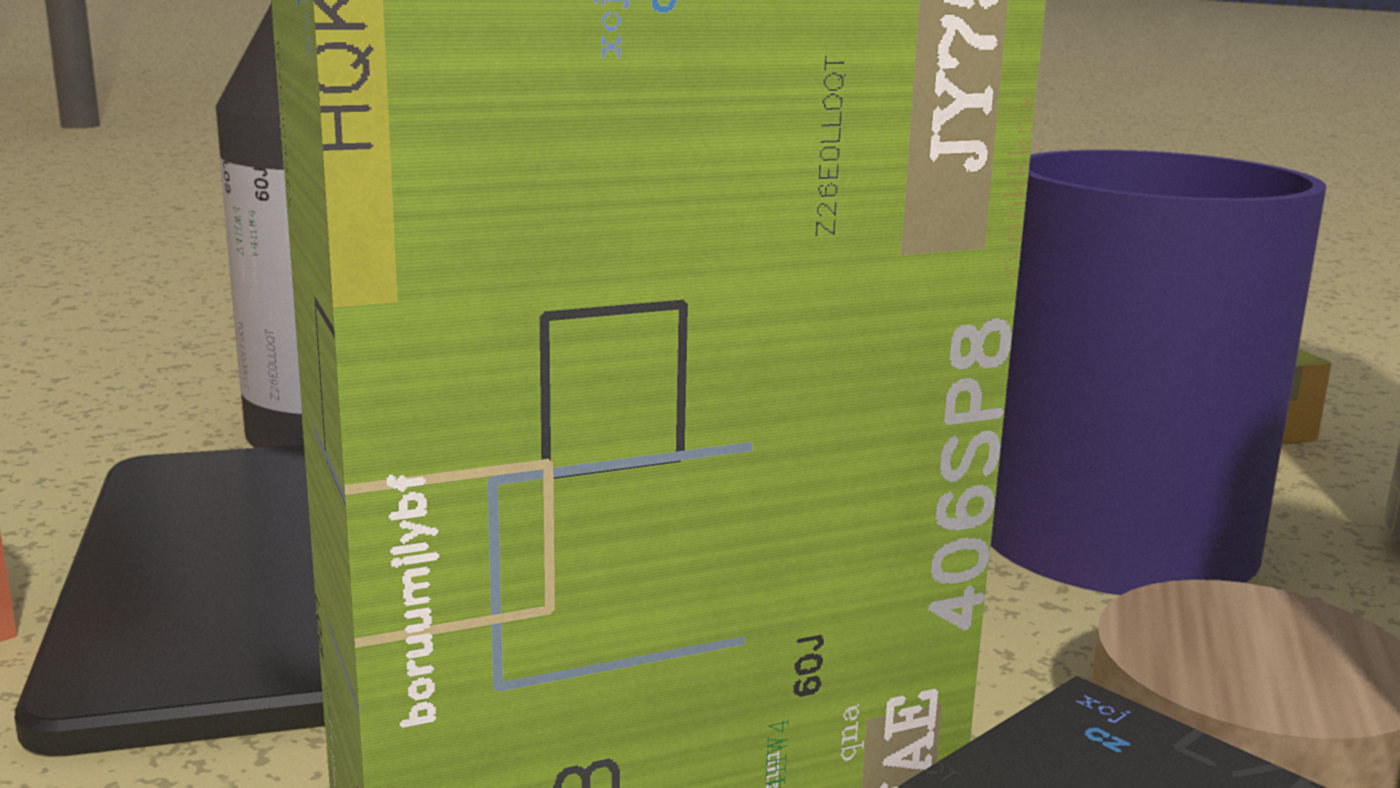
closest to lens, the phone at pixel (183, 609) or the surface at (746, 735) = surface at (746, 735)
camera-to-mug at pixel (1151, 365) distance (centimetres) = 31.9
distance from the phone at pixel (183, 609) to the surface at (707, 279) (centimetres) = 18.6
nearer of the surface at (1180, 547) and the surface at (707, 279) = surface at (707, 279)
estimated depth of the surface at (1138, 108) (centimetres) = 131.9
